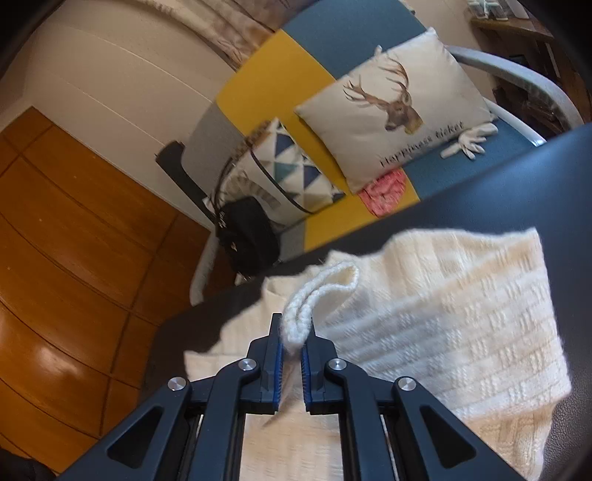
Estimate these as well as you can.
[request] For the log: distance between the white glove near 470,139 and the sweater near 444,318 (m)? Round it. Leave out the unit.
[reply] 0.54
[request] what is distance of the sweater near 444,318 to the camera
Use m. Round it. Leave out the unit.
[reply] 0.15
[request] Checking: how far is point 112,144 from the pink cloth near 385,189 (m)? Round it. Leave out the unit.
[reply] 1.58
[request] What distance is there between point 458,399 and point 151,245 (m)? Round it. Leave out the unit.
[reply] 1.48
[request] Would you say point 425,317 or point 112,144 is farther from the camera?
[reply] point 112,144
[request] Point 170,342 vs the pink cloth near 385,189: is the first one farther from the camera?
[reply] yes
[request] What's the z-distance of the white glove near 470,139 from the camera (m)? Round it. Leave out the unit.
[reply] 0.38
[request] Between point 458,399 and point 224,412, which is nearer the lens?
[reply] point 224,412
